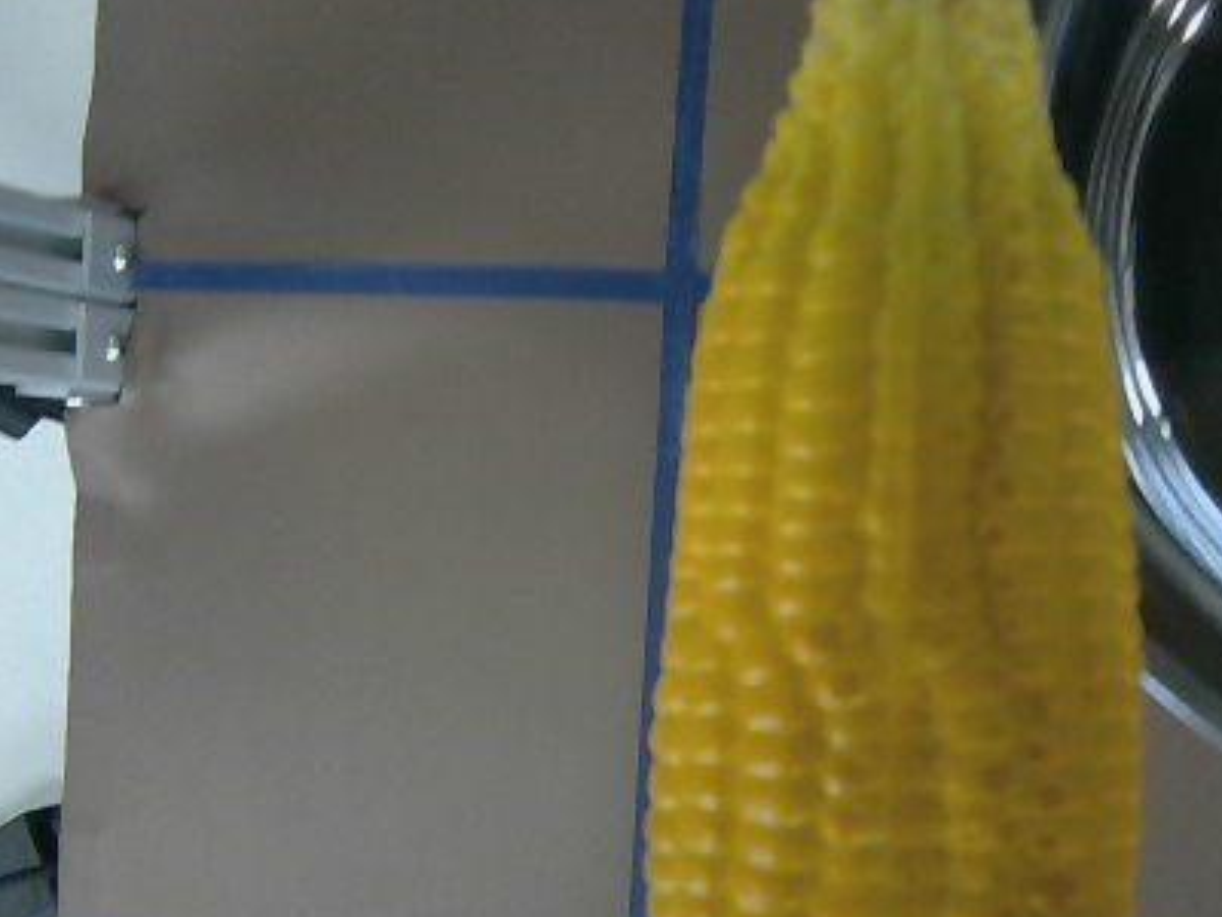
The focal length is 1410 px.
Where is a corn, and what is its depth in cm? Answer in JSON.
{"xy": [899, 713], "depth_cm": 11.9}
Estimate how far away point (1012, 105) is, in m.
0.132
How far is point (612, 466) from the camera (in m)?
0.428
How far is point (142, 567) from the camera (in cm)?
49.8
